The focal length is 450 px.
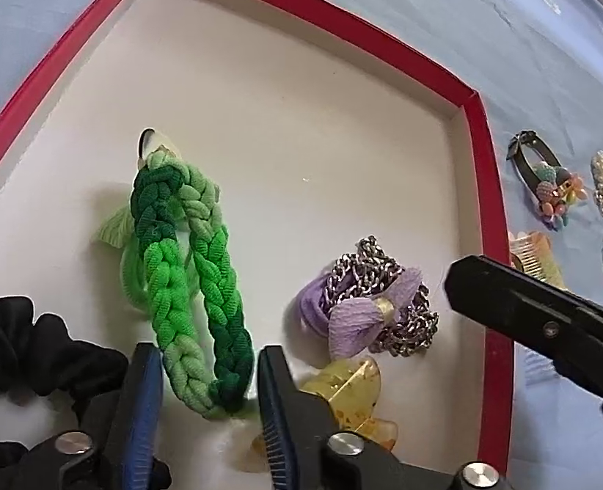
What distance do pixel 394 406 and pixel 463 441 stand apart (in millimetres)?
38

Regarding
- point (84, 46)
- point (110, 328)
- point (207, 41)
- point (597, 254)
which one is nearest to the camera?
point (110, 328)

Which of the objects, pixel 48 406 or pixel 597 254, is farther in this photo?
pixel 597 254

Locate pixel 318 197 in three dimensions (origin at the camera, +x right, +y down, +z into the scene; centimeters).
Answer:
(0.7, -2.0, 19.7)

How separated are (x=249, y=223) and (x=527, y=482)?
0.19m

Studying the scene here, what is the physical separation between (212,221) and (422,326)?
0.10 m

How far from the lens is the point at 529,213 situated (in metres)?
0.28

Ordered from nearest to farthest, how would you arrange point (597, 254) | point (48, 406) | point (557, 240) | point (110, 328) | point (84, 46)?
point (48, 406)
point (110, 328)
point (84, 46)
point (557, 240)
point (597, 254)

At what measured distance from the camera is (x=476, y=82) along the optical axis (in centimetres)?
31.6

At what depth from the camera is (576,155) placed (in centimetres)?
35.9

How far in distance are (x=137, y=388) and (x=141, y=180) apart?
0.205ft

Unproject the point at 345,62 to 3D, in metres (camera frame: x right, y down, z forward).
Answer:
(0.029, -0.105, 0.250)

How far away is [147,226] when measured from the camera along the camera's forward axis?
4.89 inches

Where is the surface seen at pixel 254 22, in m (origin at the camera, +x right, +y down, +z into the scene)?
(-0.022, -0.124, 0.231)

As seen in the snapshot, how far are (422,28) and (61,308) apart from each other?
31.3 centimetres

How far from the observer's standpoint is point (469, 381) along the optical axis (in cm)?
18.4

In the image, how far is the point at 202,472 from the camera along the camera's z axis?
0.13 metres

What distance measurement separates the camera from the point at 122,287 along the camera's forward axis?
140 mm

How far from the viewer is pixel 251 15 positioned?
23.2 cm

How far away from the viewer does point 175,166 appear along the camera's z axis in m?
0.13

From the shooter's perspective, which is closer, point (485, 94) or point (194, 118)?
point (194, 118)

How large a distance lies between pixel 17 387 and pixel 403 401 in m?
0.14
